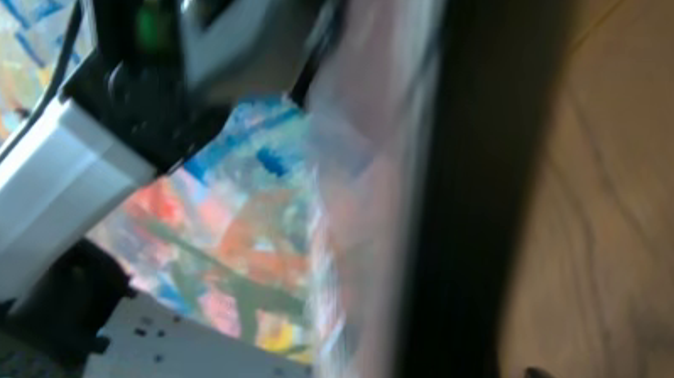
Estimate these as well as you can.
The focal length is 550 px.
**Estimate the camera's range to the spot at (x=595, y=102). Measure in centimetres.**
Approximately 67.7 centimetres

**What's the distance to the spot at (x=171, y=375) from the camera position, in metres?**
Approximately 0.386 metres

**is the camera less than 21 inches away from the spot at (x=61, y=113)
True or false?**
True

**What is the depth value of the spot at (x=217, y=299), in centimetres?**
Approximately 126.0 centimetres

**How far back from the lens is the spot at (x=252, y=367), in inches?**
Approximately 16.4 inches

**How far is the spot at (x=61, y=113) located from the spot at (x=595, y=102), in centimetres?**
Approximately 62.4 centimetres

